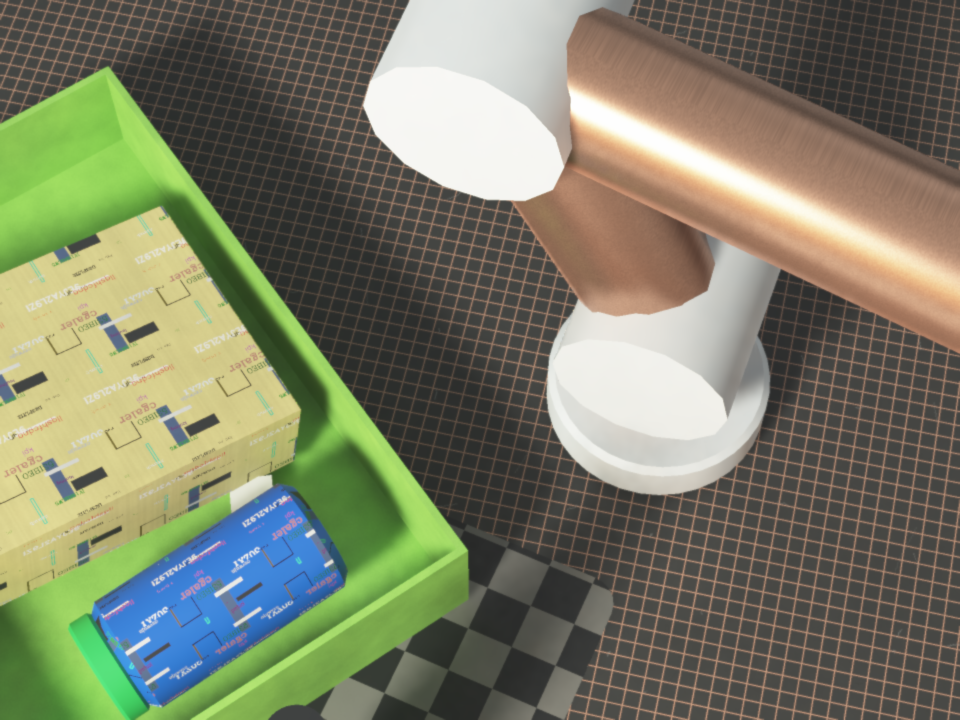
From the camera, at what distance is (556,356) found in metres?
1.127

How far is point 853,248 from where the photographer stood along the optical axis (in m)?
0.935

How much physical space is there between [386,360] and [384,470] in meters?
0.106

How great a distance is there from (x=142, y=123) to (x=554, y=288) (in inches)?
10.95

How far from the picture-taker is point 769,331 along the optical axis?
1.271 m

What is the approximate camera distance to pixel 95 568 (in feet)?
3.917

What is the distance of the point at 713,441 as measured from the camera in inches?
47.14

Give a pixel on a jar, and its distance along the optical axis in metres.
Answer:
(209, 601), 1.108 metres

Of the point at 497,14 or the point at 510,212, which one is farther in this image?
the point at 510,212

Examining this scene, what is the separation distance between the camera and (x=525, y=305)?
1.280 metres

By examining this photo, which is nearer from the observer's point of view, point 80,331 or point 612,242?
point 612,242

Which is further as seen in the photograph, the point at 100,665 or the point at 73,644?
the point at 73,644

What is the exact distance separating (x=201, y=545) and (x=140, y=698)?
0.295 ft

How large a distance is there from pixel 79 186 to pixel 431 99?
1.440ft

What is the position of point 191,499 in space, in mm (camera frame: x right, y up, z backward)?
(-168, -81, -1174)

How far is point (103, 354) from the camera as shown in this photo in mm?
1166

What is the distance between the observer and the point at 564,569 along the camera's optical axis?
1197 mm

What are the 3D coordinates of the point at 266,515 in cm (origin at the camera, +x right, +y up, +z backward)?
(-11.9, -8.7, -112.8)
